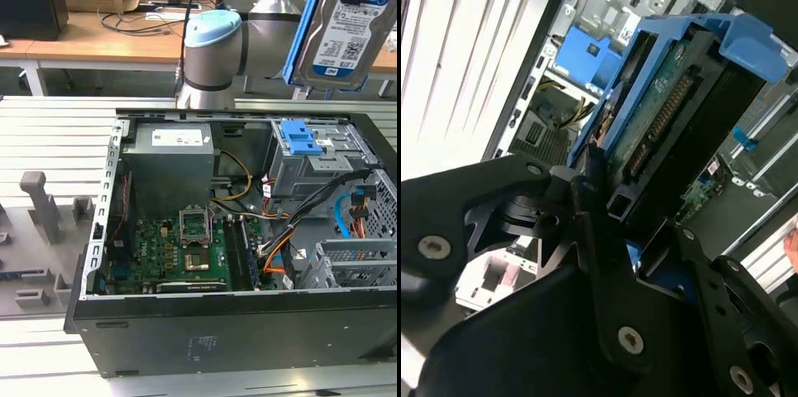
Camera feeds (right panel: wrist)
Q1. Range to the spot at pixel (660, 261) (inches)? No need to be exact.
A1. About 5 in.

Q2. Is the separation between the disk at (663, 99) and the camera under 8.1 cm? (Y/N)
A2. N.

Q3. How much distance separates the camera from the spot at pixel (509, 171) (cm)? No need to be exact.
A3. Approximately 10 cm.

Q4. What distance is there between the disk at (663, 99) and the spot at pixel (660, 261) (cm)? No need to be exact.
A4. Approximately 6 cm.

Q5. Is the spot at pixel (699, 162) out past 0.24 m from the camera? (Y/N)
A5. N.

